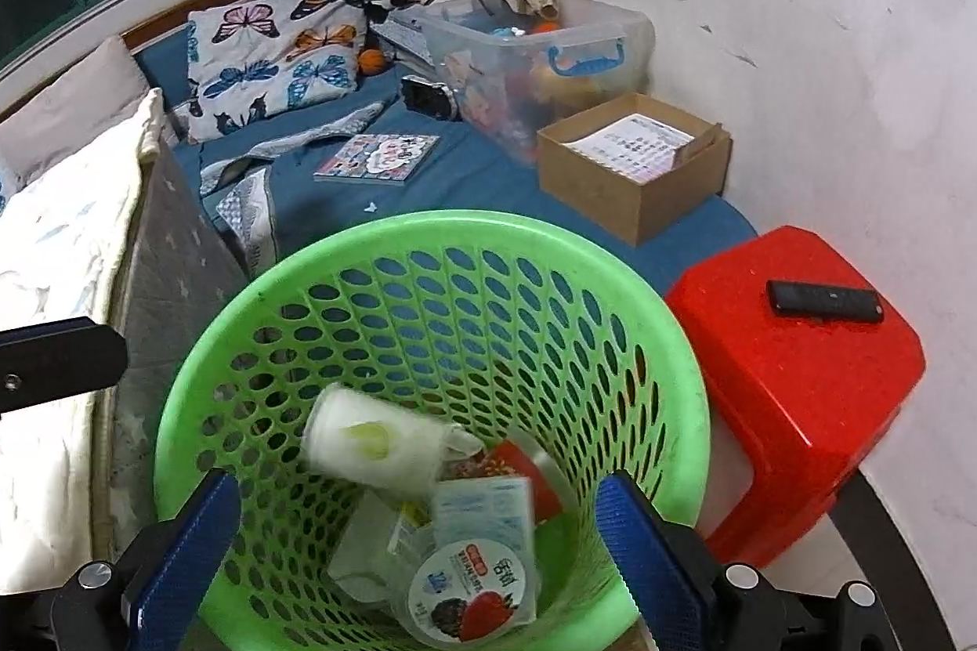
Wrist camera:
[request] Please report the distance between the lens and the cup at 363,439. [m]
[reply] 0.308
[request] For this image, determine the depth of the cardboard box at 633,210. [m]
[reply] 0.583
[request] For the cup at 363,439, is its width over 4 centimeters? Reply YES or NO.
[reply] YES.
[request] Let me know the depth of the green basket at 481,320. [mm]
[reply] 335
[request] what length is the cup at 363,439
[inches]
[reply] 3.7
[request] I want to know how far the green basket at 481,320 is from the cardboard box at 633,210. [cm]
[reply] 38.3
